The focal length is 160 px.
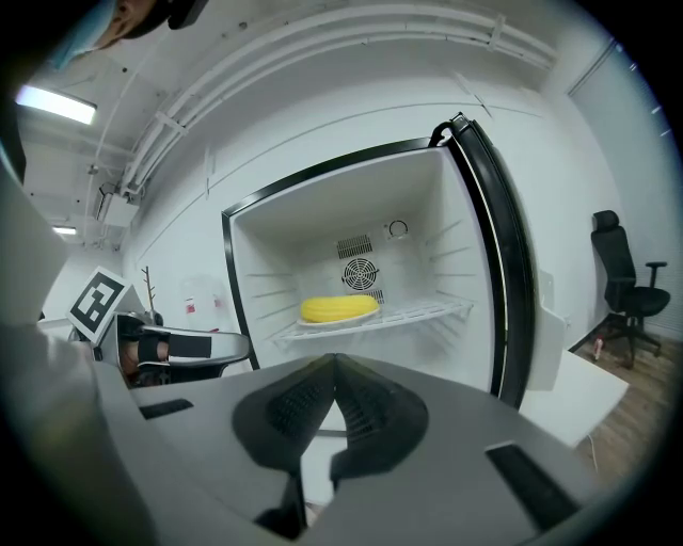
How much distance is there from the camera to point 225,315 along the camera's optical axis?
111.4cm

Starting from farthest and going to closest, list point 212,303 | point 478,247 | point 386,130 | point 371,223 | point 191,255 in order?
point 191,255, point 212,303, point 386,130, point 371,223, point 478,247

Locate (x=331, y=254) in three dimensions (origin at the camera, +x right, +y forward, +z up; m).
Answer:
(-0.018, 0.435, 0.053)

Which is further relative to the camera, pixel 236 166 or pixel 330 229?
pixel 236 166

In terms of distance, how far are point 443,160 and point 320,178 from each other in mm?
188

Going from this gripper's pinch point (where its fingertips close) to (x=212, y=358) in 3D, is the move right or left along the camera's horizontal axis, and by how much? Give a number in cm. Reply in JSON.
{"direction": "left", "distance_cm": 10.1}

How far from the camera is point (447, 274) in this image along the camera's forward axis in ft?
0.923

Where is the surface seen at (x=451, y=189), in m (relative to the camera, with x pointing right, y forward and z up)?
(0.170, 0.195, 0.126)

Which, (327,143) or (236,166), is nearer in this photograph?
(327,143)

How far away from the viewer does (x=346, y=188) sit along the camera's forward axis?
0.251m

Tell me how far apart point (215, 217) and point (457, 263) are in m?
1.644

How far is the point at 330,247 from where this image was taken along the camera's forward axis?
435 mm

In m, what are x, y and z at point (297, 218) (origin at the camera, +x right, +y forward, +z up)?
(-0.084, 0.318, 0.115)

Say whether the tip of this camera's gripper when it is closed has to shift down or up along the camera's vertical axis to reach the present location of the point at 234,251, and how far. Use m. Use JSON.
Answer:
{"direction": "up", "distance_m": 0.093}

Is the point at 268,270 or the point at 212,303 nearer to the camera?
the point at 268,270

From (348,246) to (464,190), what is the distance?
0.293 metres

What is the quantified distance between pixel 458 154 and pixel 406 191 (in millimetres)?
121

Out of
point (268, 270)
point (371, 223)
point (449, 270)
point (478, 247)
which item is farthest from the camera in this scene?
point (371, 223)

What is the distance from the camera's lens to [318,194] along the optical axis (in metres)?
0.254

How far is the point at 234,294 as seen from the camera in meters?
0.256

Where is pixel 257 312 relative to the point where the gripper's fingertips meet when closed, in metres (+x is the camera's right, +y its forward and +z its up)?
(-0.141, 0.169, -0.019)

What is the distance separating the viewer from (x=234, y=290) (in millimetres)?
255

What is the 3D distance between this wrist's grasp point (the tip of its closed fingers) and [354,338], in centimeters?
34.4

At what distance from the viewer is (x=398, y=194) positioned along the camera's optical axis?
0.291m

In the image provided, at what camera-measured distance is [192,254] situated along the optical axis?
48.16 inches

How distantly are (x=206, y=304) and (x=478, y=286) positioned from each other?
147.5 cm

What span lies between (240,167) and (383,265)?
4.830 ft
